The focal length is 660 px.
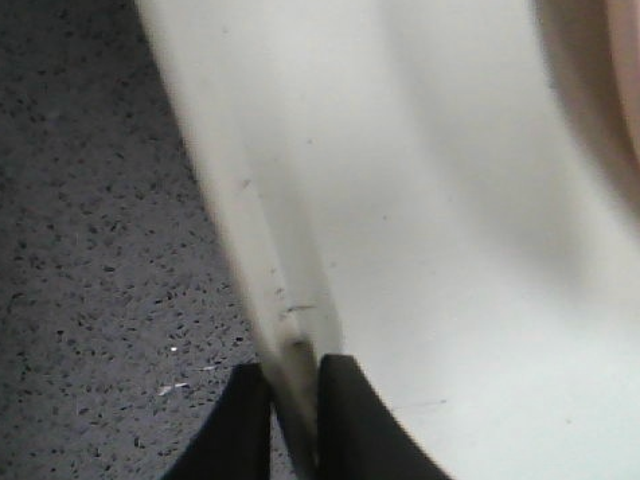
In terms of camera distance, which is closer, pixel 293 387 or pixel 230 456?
pixel 230 456

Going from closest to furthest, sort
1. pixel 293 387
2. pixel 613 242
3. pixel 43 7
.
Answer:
pixel 293 387, pixel 613 242, pixel 43 7

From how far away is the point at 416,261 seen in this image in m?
0.135

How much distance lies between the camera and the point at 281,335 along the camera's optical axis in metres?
0.130

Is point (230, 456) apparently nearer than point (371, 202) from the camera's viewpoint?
Yes

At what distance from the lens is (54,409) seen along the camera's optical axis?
23.0cm

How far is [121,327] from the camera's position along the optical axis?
0.235 meters

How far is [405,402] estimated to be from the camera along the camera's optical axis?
140 mm

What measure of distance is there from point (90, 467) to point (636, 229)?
191 mm

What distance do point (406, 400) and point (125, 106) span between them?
0.153 m

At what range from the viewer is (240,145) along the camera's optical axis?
12.4cm

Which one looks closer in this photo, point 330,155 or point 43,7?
point 330,155

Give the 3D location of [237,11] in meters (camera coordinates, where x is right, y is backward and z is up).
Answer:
(-0.015, -0.119, 0.041)

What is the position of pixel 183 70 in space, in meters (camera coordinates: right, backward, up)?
(-0.025, -0.122, 0.032)

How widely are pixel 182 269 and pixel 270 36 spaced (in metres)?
0.136

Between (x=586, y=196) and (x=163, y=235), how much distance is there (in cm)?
14.9

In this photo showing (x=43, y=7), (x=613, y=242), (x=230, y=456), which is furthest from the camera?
(x=43, y=7)

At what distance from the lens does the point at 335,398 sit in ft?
0.327

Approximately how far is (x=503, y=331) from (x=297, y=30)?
75mm

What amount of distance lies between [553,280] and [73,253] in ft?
0.533

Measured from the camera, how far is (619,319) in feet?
0.489

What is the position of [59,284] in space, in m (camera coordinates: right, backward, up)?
(-0.092, -0.230, -0.016)

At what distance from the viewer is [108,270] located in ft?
0.767
